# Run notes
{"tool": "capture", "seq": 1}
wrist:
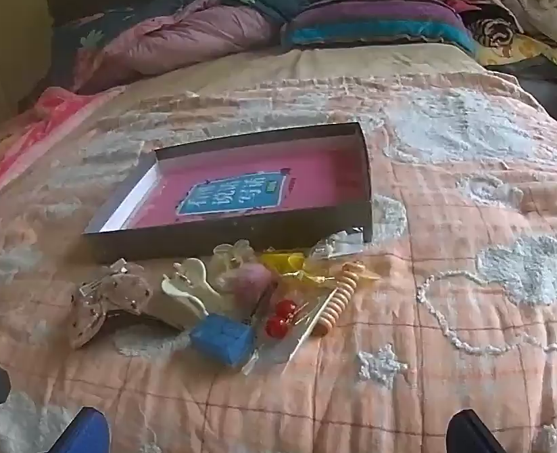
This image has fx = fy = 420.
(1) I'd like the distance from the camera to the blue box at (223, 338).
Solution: about 0.29 m
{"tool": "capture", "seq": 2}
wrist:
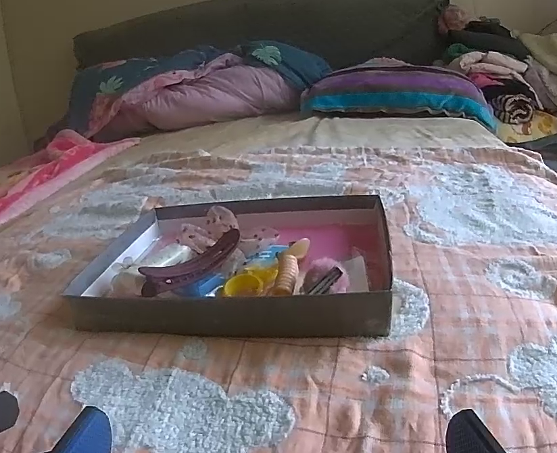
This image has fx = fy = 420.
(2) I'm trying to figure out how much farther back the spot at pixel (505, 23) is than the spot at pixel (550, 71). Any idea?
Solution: about 0.47 m
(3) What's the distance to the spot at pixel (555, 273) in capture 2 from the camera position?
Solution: about 0.36 m
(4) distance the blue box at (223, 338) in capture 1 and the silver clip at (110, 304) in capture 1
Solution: about 0.10 m
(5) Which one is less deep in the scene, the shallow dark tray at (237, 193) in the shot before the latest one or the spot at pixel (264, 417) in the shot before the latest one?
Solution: the spot at pixel (264, 417) in the shot before the latest one
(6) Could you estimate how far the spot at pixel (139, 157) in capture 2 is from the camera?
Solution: about 1.17 m
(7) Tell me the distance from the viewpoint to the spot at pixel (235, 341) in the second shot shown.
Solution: about 0.33 m
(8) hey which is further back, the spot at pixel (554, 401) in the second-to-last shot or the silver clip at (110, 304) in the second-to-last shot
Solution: the silver clip at (110, 304) in the second-to-last shot
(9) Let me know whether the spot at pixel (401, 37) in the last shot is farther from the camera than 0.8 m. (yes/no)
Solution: yes
